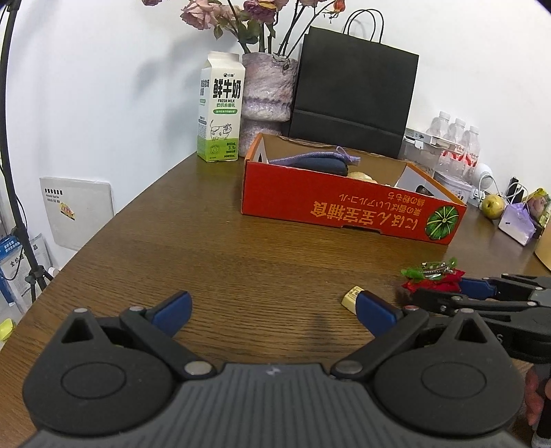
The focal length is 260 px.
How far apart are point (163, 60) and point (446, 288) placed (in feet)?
2.539

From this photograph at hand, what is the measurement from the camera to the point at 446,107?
0.549m

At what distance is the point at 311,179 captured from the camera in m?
0.296

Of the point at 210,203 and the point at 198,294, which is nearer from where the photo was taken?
the point at 198,294

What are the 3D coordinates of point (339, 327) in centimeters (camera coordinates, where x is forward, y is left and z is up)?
(19.0, -5.2, -7.7)

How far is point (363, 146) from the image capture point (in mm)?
528

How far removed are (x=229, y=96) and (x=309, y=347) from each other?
0.467 metres

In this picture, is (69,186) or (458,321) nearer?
(458,321)

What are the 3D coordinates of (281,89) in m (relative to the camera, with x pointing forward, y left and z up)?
(0.479, -0.016, 0.293)

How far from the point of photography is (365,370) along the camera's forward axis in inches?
2.26

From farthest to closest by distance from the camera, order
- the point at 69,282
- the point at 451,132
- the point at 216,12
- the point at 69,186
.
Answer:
1. the point at 69,186
2. the point at 451,132
3. the point at 216,12
4. the point at 69,282

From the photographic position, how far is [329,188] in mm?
301

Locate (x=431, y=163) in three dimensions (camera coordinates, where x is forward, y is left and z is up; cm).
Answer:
(53.5, -39.0, 16.5)

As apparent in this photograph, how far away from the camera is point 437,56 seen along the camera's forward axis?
0.478 metres

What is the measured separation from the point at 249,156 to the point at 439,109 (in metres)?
0.608

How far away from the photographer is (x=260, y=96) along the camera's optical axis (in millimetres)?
477

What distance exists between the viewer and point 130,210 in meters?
0.299

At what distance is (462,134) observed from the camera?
560 mm

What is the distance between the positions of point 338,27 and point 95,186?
0.892 metres

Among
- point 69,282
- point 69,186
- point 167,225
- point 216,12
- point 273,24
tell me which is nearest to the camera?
point 69,282

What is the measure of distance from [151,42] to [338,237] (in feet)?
2.323

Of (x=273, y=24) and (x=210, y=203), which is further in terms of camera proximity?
(x=273, y=24)

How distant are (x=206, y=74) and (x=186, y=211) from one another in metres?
0.309
